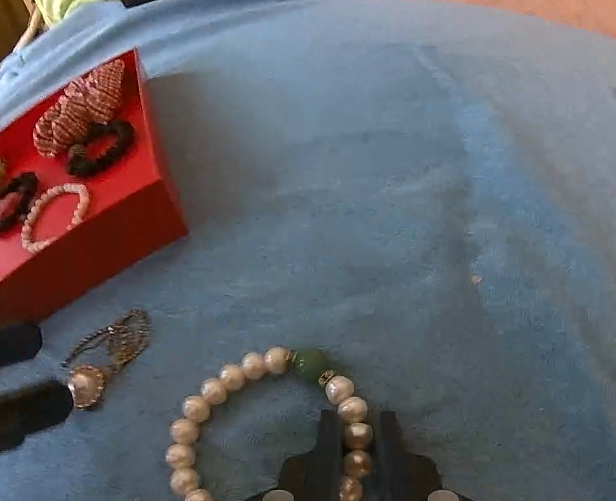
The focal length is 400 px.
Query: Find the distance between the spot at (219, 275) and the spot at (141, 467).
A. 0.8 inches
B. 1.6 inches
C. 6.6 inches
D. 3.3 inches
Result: D.
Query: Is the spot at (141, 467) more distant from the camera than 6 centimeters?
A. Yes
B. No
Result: A.
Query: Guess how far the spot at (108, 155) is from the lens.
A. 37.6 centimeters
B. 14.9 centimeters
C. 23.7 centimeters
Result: C.
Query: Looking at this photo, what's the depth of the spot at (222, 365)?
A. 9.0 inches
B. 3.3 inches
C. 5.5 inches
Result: C.
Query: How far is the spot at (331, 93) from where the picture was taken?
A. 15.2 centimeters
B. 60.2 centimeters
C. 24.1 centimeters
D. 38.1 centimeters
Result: C.
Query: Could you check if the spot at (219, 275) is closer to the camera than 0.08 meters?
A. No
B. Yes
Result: A.
